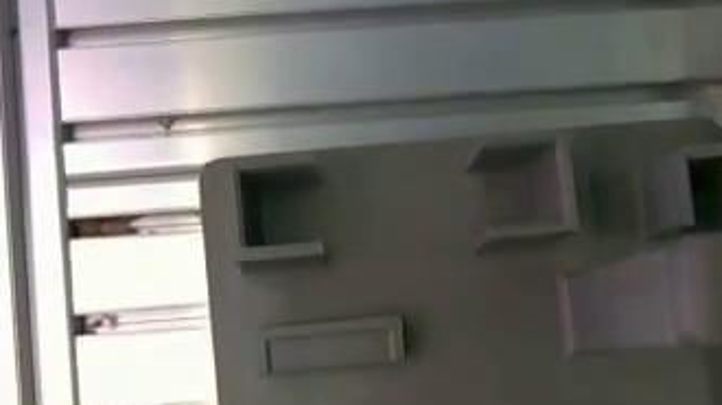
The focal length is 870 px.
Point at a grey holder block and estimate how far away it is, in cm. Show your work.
Pixel: (707, 290)
Endpoints: (676, 242), (683, 344)
Apparent size = sqrt((683 - 676)^2 + (344 - 242)^2) = 102 px
Physical size ≈ 2.6 cm
Distance from the camera = focal length * physical size / apparent size = 870 * 2.6 / 102 = 22.2 cm
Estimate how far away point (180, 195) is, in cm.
35.7
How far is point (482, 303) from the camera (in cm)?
34.9
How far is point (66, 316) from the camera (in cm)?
35.3
